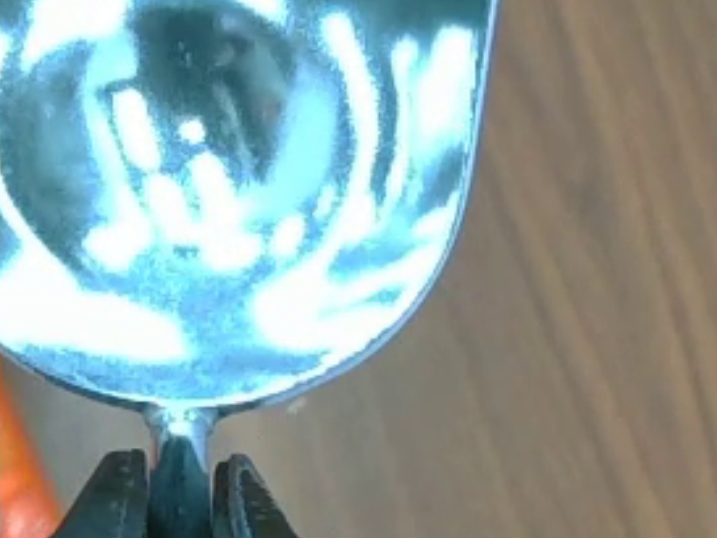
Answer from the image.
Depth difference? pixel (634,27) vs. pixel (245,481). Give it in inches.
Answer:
9.7 inches, approximately.
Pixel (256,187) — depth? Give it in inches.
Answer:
Pixel (256,187) sits about 4.1 inches away.
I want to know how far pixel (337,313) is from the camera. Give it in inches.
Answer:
I'd estimate 4.4 inches.
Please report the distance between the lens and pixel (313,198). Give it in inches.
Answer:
It's roughly 4.1 inches from the lens.
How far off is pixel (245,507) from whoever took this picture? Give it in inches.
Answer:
I'd say 4.6 inches.
